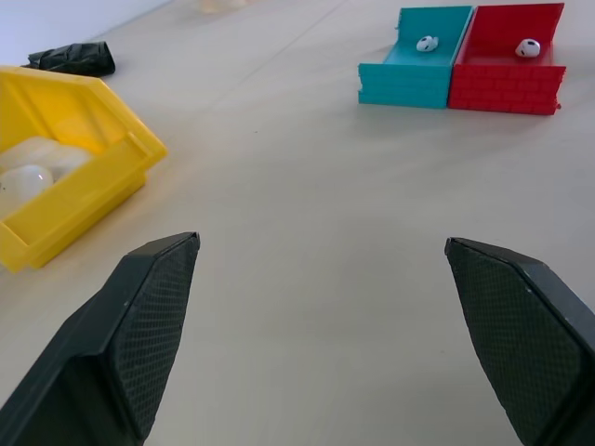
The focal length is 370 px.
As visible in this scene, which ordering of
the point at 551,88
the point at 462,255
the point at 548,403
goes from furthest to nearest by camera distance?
the point at 551,88 → the point at 462,255 → the point at 548,403

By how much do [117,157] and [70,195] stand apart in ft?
0.141

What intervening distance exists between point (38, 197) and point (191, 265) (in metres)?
0.213

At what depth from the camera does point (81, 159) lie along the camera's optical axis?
0.296 m

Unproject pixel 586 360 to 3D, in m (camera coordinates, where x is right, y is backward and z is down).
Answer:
(0.045, -0.056, 0.021)

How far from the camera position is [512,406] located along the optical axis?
0.231ft

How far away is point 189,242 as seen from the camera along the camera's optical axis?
9.1 cm

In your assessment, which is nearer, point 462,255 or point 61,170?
point 462,255

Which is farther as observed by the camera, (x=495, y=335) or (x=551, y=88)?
(x=551, y=88)

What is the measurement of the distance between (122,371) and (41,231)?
0.226 meters

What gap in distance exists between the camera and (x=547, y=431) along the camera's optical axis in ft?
0.202

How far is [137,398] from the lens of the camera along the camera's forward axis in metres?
0.063

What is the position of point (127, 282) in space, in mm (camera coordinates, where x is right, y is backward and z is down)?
(-31, -68, 10)

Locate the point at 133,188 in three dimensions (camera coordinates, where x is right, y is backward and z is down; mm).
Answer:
(-129, -291, -30)

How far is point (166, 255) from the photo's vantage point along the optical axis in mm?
78

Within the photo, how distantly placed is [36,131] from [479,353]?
1.347 feet

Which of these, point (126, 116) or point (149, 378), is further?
point (126, 116)

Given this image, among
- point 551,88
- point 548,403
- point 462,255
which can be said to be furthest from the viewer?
point 551,88

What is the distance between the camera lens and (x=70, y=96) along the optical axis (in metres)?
0.302

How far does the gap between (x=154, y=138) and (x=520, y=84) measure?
27.8 cm

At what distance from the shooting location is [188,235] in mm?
93

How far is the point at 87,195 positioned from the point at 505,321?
0.264 metres

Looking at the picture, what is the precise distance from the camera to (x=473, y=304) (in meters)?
0.088
